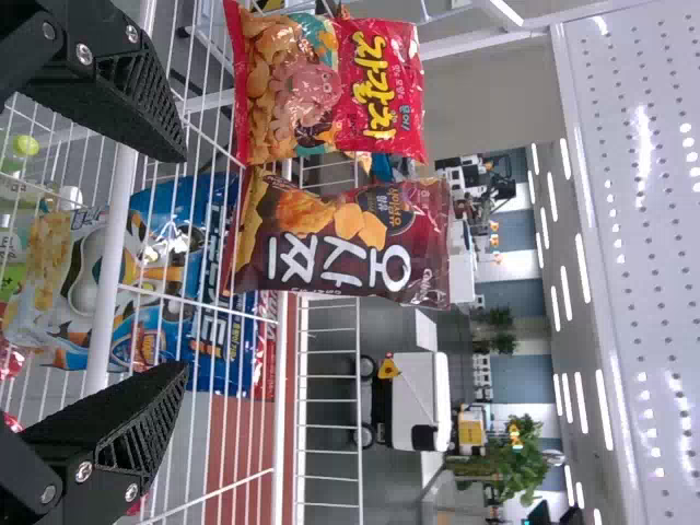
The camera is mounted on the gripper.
depth reading for the surface at column 622, row 479: 376 mm.
far object the surface at column 14, row 334 vs the surface at column 24, row 202: The surface at column 24, row 202.
nearer to lens (the surface at column 45, row 51 / the surface at column 182, row 214): The surface at column 45, row 51.
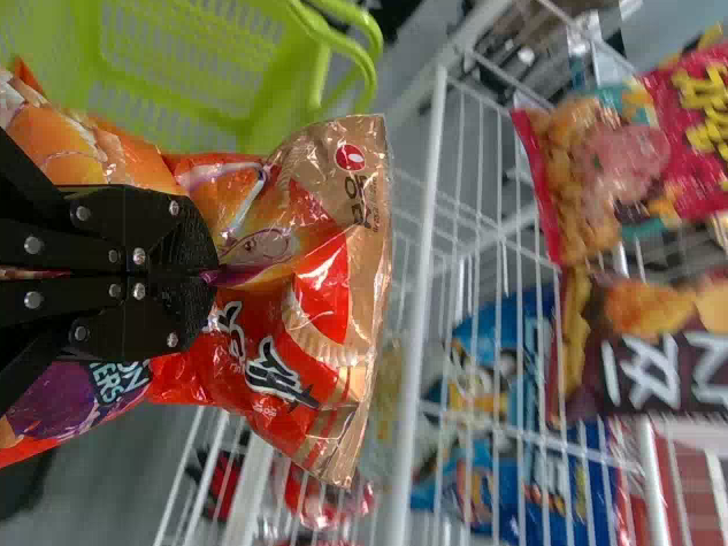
depth reading for the surface at column 585, row 270: 400 mm.
far object the surface at column 512, row 362 vs the surface at column 411, row 25: The surface at column 411, row 25.
nearer to lens (the surface at column 307, row 261 / the surface at column 619, row 98): The surface at column 307, row 261.
